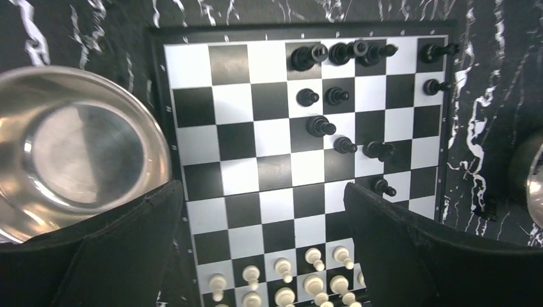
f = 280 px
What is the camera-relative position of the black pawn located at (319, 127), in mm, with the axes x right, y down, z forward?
(47, -25, 241)
